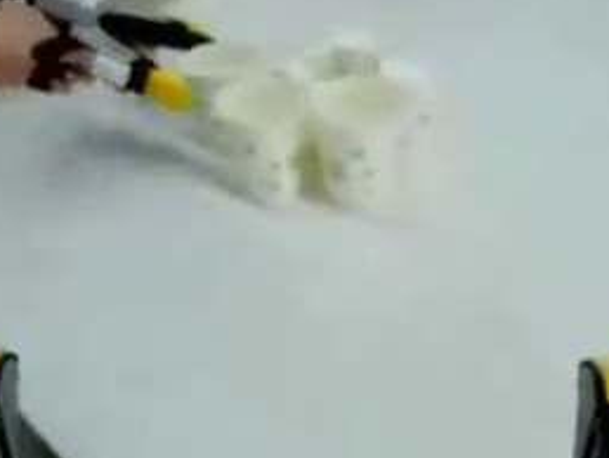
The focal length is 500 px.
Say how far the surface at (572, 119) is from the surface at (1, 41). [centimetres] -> About 54.3cm apart.
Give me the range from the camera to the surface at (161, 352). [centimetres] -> Close to 30.5cm.
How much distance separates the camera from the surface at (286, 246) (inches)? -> Looks like 14.4in.
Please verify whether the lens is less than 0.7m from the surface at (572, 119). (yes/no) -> yes
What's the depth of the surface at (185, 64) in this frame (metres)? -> Roughly 0.414m.
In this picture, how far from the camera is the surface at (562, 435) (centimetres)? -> Its depth is about 23.7cm.
